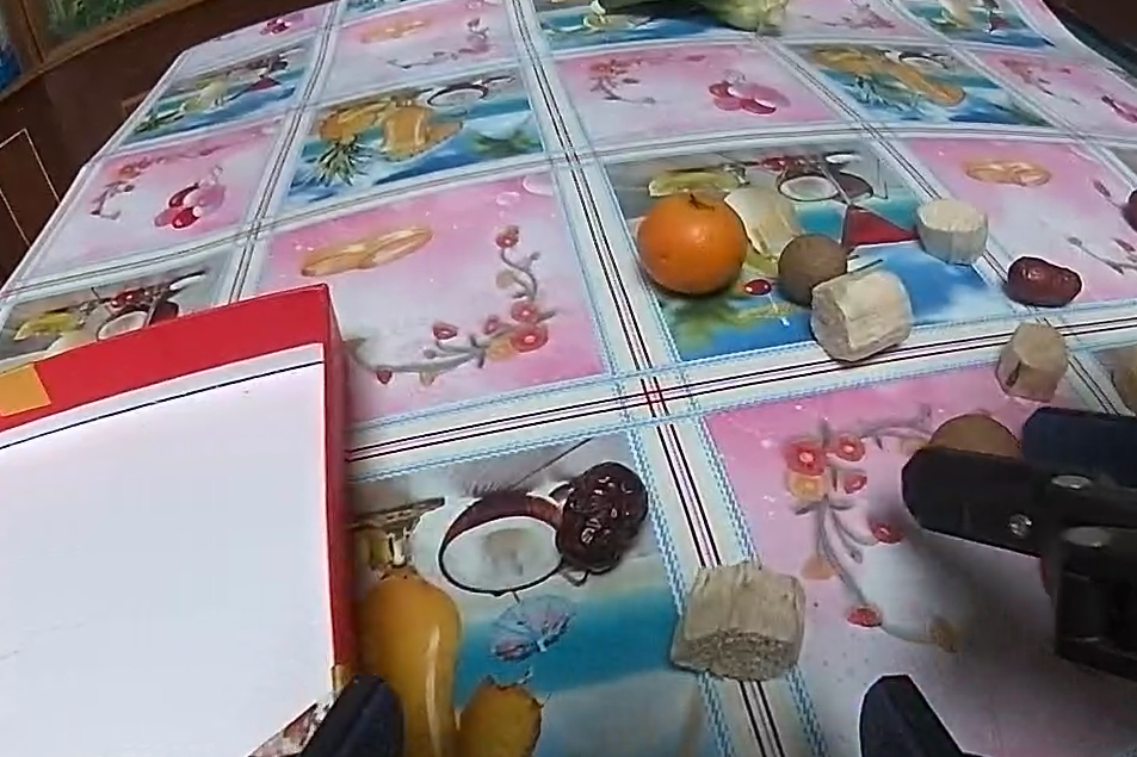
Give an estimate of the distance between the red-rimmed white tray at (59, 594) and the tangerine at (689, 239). About 21.6 cm.
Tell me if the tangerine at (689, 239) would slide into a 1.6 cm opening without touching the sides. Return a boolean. False
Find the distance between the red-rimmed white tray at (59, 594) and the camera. Around 16.0 cm.
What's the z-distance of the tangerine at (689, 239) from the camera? Looks like 21.7 cm.
